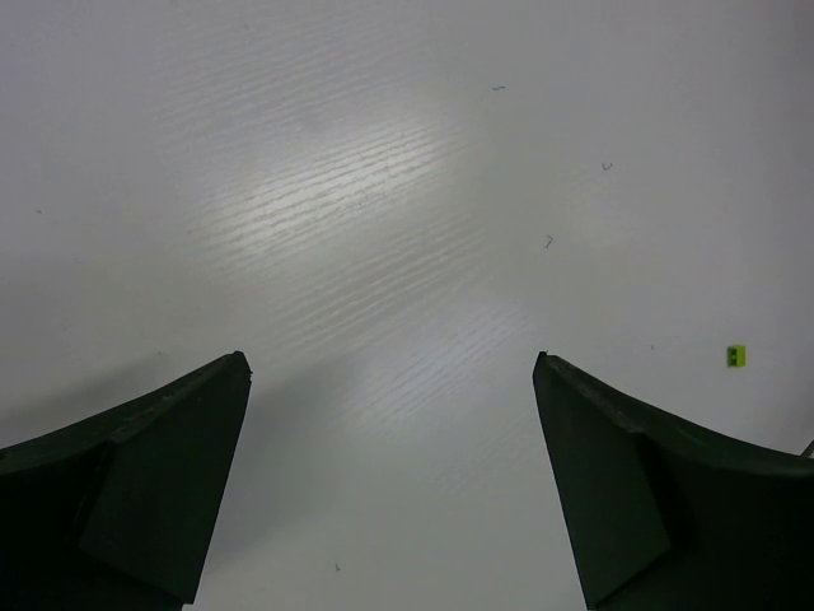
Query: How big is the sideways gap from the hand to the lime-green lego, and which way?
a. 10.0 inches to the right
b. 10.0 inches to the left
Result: a
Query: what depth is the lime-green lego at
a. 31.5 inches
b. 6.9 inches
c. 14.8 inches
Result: c
